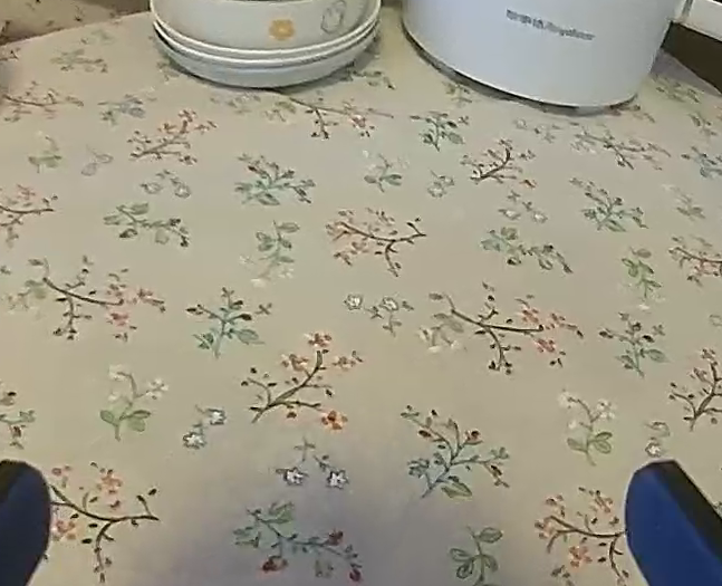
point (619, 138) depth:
48.3 centimetres.
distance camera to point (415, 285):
36.4 centimetres.
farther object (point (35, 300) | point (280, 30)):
Point (280, 30).
